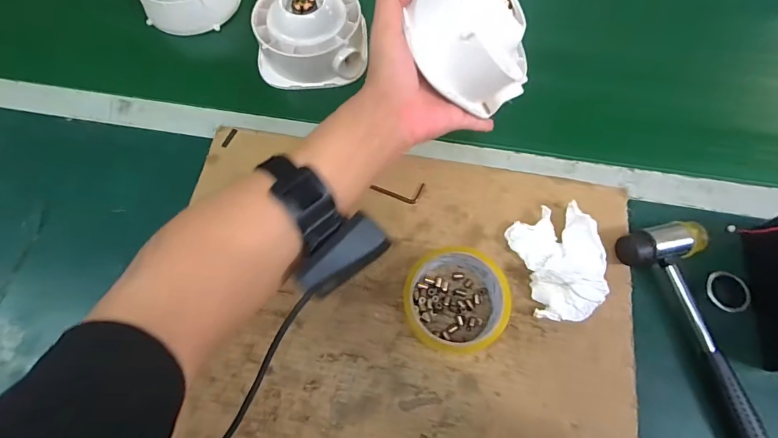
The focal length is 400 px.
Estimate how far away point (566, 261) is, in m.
0.371
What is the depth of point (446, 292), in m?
0.341
